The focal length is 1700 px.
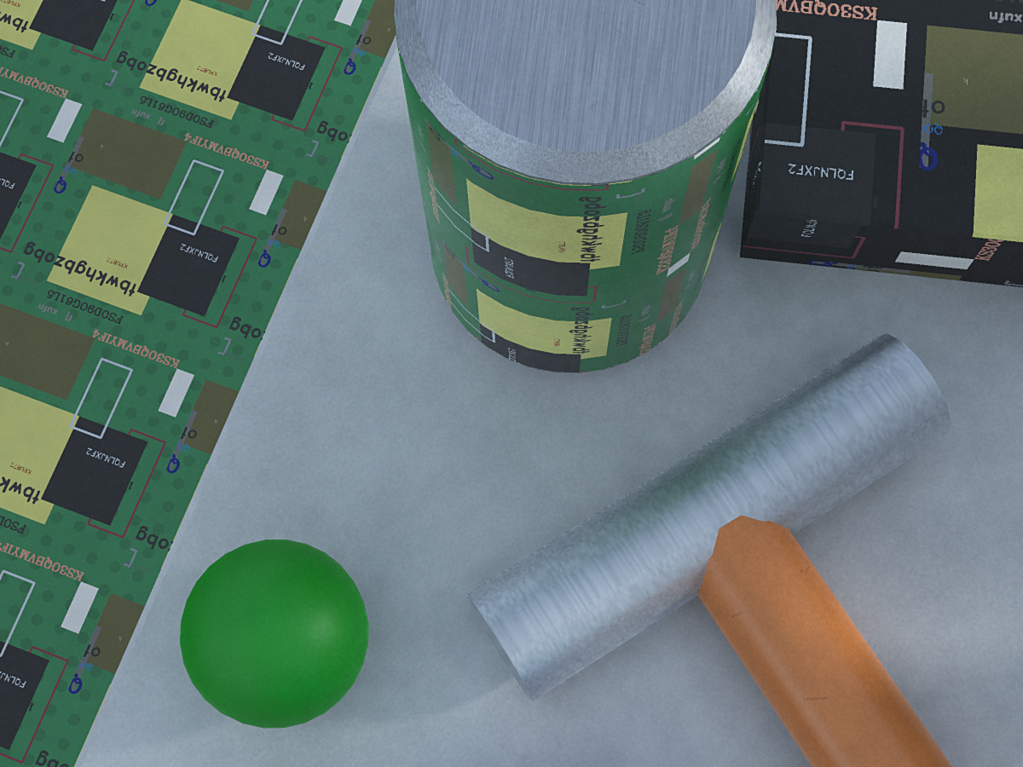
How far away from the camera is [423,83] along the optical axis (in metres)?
0.289

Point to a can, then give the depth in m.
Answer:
[578, 162], 0.283 m

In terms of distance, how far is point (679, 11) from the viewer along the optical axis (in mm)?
289

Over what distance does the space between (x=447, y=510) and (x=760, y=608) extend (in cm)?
7.6

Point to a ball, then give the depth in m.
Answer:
[274, 633], 0.343 m

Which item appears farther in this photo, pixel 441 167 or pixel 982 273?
pixel 982 273

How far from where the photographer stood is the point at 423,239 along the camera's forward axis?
408mm

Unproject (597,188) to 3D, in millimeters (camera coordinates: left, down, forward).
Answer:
(-14, -33, 287)

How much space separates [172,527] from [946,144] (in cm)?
100.5

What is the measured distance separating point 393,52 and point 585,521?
0.430 ft

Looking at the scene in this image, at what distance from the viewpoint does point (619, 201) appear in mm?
294

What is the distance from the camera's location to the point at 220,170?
1386 millimetres

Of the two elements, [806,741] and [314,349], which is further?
[314,349]

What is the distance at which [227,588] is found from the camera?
34.8 centimetres

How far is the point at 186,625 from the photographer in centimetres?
35.3

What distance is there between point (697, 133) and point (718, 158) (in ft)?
0.049

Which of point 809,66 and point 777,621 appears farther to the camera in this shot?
point 809,66

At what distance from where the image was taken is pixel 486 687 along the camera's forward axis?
0.379 metres

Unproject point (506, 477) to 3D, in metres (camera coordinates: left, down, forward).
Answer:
(0.001, 0.022, 0.392)
